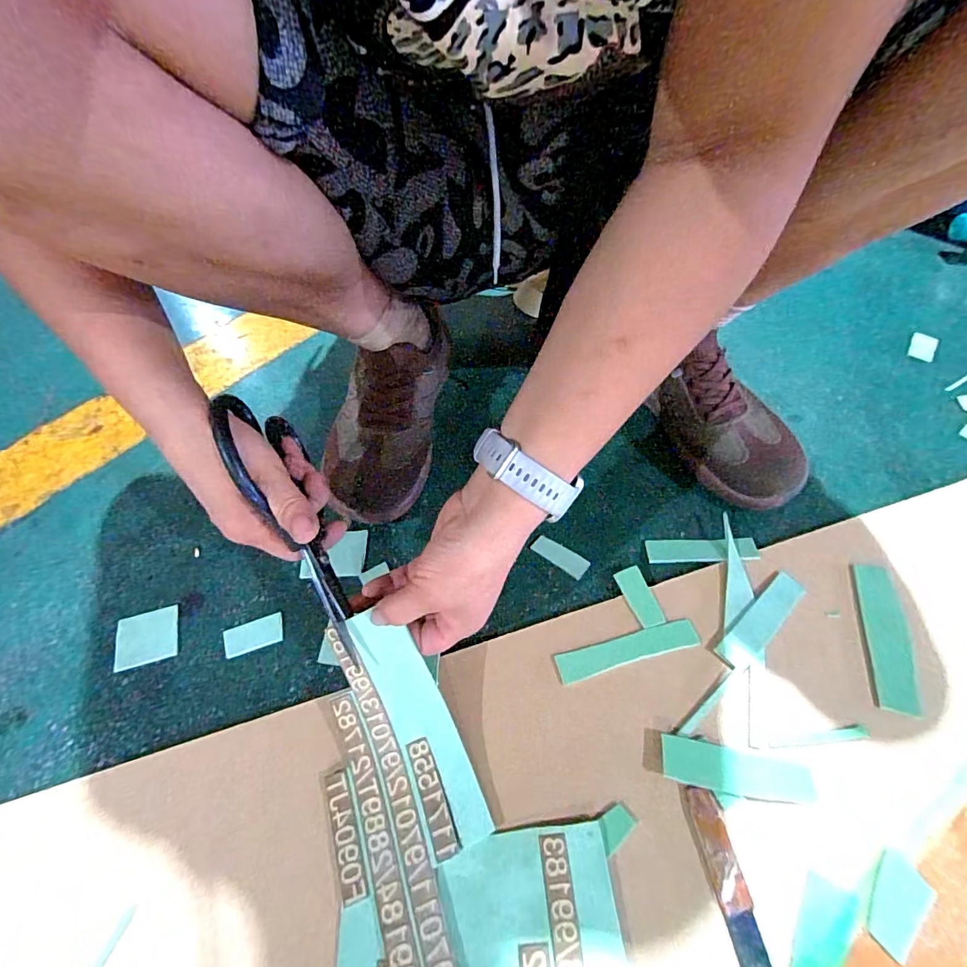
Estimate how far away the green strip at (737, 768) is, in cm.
30.0
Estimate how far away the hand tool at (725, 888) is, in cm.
27.2
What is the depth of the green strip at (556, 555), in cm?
40.0
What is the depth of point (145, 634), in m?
0.373
